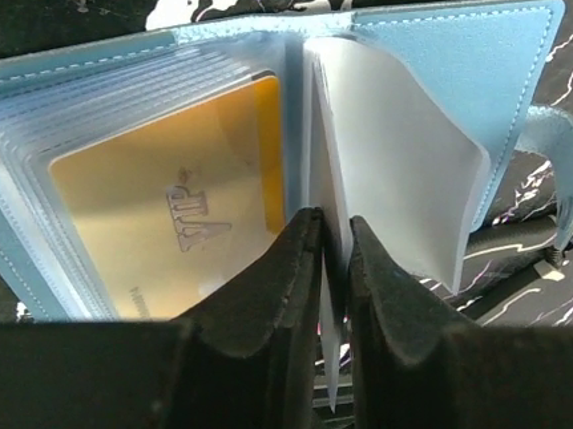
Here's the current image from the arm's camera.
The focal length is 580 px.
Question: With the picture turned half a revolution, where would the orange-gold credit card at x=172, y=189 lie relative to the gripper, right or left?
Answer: right

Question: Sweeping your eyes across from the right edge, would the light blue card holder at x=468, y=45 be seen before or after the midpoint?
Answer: before

